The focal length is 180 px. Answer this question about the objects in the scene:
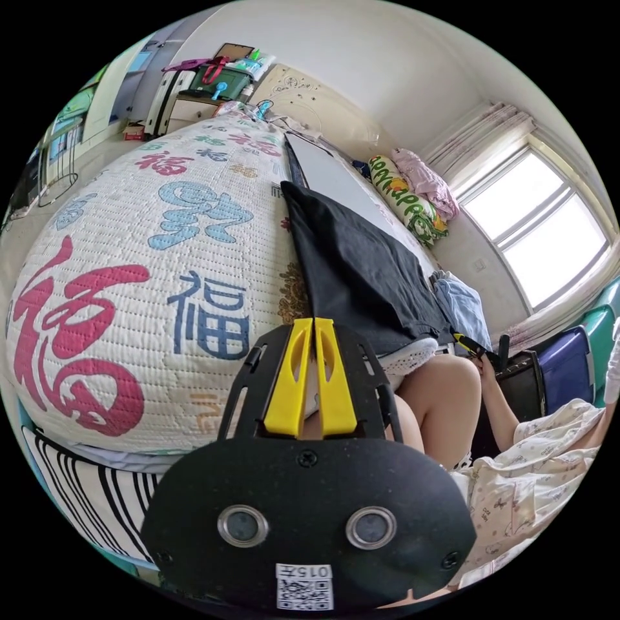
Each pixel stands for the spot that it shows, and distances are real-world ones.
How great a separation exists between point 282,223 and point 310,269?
0.497ft

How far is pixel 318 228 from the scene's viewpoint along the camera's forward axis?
0.382 metres

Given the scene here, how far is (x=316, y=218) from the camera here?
0.386m

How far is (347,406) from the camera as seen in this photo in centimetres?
6.7

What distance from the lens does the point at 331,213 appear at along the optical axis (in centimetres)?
39.4

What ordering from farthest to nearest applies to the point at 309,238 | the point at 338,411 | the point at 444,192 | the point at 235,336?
the point at 444,192
the point at 309,238
the point at 235,336
the point at 338,411

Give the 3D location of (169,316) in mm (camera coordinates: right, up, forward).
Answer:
(-157, -1, 163)

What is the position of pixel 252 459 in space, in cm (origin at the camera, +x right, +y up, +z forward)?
(-1.9, -4.5, 4.5)

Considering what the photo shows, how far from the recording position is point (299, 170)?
0.576 m

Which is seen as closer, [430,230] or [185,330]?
[185,330]

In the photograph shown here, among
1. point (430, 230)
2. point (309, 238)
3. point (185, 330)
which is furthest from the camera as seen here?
point (430, 230)

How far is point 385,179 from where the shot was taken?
165.9 cm

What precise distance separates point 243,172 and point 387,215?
3.898ft

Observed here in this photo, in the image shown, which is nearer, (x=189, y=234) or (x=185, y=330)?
(x=185, y=330)

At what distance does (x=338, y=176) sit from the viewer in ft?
2.887

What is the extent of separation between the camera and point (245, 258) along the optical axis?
0.892ft

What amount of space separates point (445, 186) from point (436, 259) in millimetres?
887

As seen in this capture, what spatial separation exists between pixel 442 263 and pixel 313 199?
211.7 centimetres

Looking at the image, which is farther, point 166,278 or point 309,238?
point 309,238

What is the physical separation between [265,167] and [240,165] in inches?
3.93

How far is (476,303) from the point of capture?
847 millimetres

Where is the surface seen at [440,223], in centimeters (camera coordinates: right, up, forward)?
(144.6, 105.6, 161.4)

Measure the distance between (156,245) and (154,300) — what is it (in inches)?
3.62
